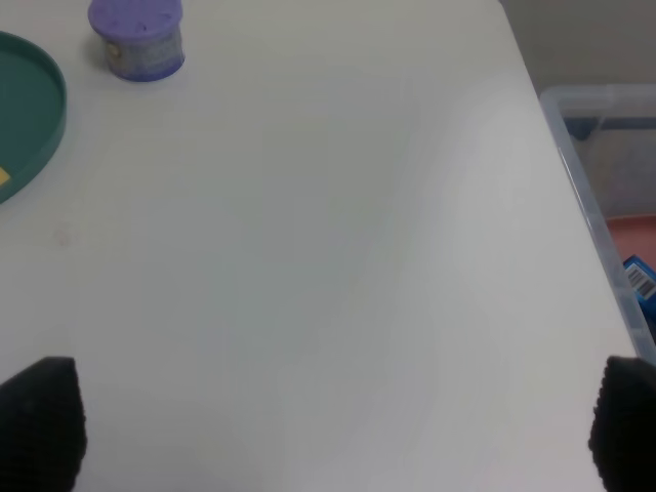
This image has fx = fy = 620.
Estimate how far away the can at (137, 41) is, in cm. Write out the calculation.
Actual span ≈ 6.2 cm
Edge pixels: (104, 41), (180, 41)
Span in pixels = 180 − 104 = 76 px
Depth = focal length × actual span ÷ span in pixels = 620 × 6.2 ÷ 76 = 50.6 cm
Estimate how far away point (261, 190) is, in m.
0.472
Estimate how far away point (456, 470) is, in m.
0.352
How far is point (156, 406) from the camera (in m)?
0.369
